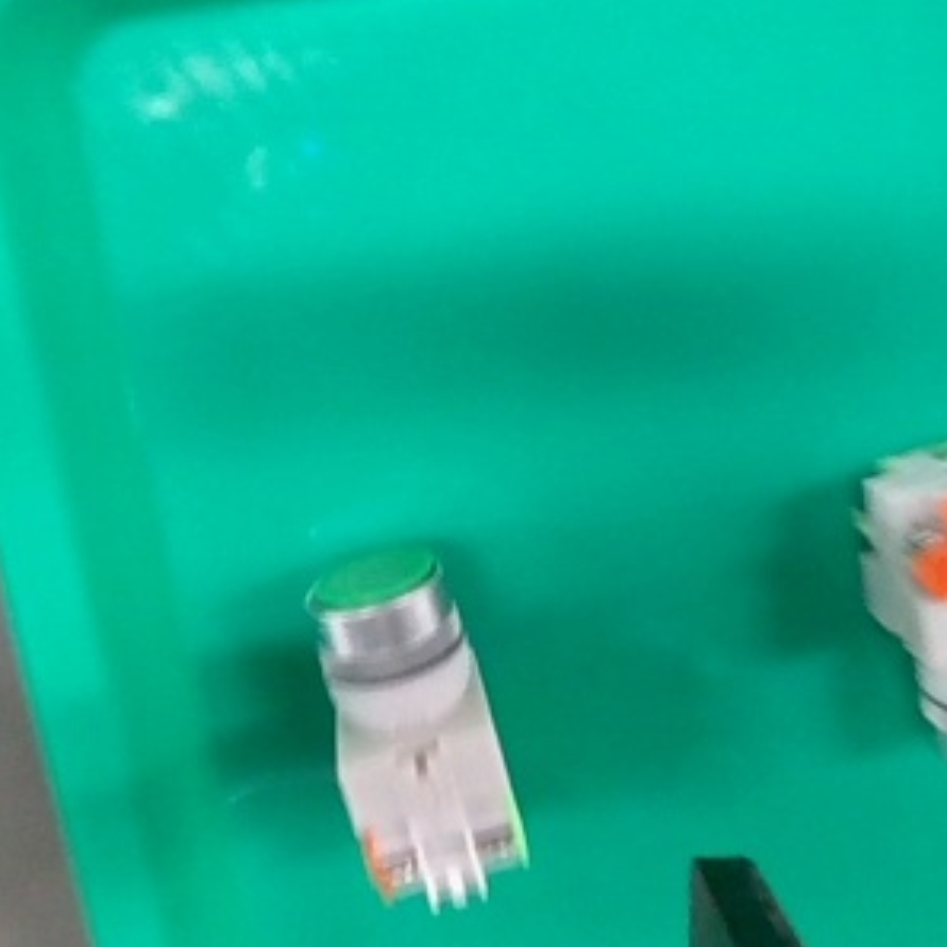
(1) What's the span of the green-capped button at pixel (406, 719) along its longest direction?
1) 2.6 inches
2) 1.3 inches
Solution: 1
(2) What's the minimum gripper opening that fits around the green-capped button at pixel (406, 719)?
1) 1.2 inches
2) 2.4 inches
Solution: 1
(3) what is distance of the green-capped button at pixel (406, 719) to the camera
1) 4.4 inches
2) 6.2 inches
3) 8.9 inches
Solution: 3
